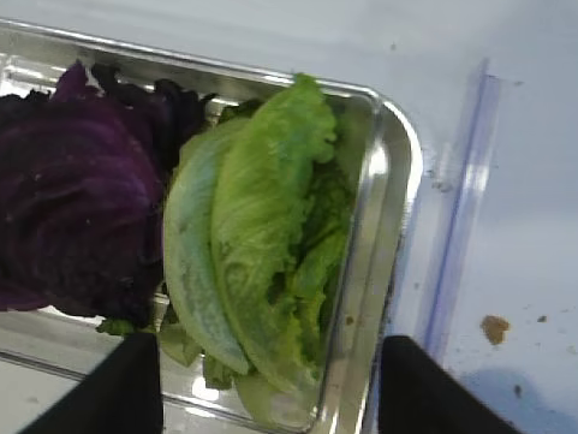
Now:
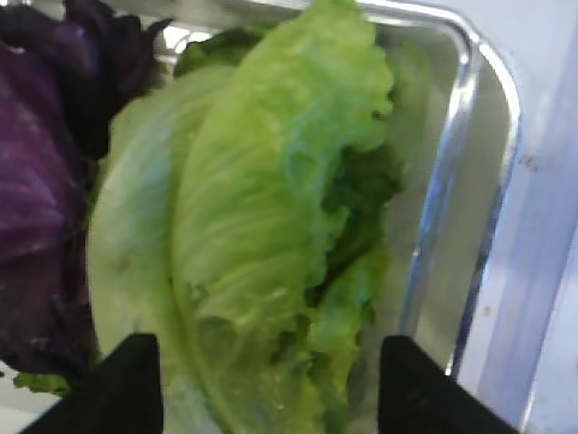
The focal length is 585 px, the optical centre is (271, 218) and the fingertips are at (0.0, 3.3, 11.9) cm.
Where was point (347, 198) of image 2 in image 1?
[320, 200]
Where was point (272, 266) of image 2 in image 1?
[269, 227]
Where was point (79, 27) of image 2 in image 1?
[164, 96]
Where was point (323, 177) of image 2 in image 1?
[298, 174]
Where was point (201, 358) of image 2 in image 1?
[225, 293]
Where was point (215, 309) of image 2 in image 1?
[235, 258]
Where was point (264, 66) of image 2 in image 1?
[267, 113]
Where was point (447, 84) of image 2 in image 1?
[373, 130]
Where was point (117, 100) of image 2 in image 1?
[182, 138]
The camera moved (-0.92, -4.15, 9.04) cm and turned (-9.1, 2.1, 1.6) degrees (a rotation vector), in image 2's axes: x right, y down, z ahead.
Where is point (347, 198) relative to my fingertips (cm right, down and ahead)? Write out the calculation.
In image 1: (320, 200)
Lens distortion: small
Without the rotation = (320, 200) rotated by (9.1, -2.1, -1.6) degrees = (297, 105)
Shift in y = 105 − 198 = -93 px
Pixels from centre = 105 − 218 = -113 px
Depth = (focal length × move down − pixels from centre × move ahead) / shift = (585 × (-4.15) − (-113) × 9.04) / (-93) = (-2427.75 − (-1021.52)) / (-93) = -1406.23 / (-93) = 15.1 cm
Right of the camera = (x − centre x) × depth / focal length = (347 − 271) × 15.1 / 585 = 2.0 cm
Down from the camera = (y − centre y) × depth / focal length = (198 − 218) × 15.1 / 585 = -0.5 cm
Offset = (right, down, depth) − fingertips = (2.0, -0.5, 15.1) − (0.0, 3.3, 11.9) = (2.0, -3.8, 3.2) cm
Between the fingers? no
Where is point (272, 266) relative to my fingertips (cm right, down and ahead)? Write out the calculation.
In image 1: (269, 227)
Lens distortion: small
Without the rotation = (269, 227) rotated by (9.1, -2.1, -1.6) degrees = (246, 134)
Shift in y = 134 − 266 = -132 px
Pixels from centre = 134 − 218 = -84 px
Depth = (focal length × move down − pixels from centre × move ahead) / shift = (585 × (-4.15) − (-84) × 9.04) / (-132) = (-2427.75 − (-759.36)) / (-132) = -1668.39 / (-132) = 12.6 cm
Right of the camera = (x − centre x) × depth / focal length = (272 − 271) × 12.6 / 585 = 0.0 cm
Down from the camera = (y − centre y) × depth / focal length = (266 − 218) × 12.6 / 585 = 1.0 cm
Offset = (right, down, depth) − fingertips = (0.0, 1.0, 12.6) − (0.0, 3.3, 11.9) = (0.0, -2.3, 0.7) cm
Between the fingers? no
